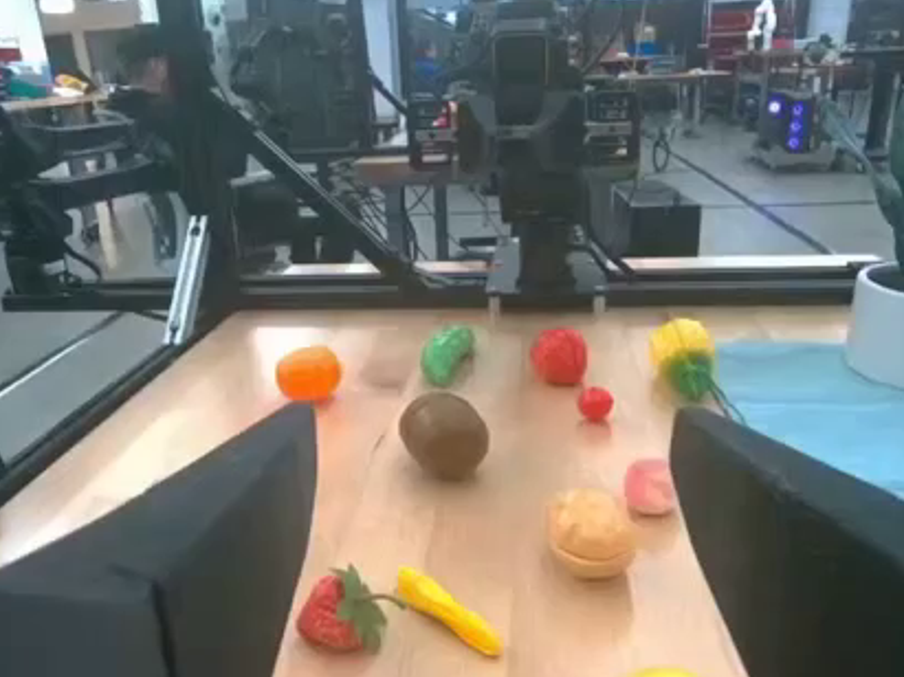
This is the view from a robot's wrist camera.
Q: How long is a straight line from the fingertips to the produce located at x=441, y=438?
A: Roughly 33.4 centimetres.
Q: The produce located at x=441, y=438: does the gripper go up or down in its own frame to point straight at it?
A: Down.
